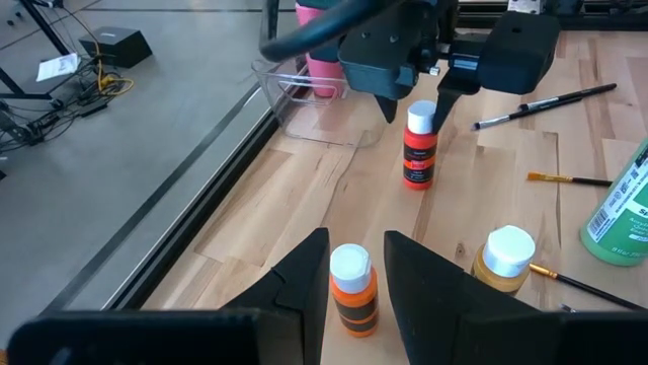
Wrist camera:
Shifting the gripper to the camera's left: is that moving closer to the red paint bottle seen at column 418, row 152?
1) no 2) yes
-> 1)
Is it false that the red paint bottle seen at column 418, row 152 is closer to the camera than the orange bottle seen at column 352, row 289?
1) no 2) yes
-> 2)
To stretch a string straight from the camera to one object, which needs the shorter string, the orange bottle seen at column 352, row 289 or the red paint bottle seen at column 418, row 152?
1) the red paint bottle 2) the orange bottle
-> 2)
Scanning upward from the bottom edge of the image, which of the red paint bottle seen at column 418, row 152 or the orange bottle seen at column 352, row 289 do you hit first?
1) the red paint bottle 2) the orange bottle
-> 2)
